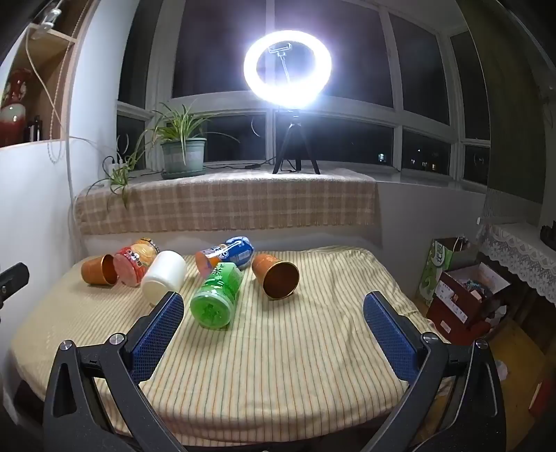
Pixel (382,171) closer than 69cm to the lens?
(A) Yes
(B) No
B
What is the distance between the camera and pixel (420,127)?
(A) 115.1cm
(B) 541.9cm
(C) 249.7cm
A
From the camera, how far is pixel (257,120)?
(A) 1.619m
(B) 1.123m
B
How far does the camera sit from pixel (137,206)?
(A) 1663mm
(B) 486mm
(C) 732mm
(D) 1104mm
B
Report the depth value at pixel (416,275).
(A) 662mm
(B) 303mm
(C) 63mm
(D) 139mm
A
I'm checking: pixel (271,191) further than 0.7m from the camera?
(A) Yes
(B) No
B
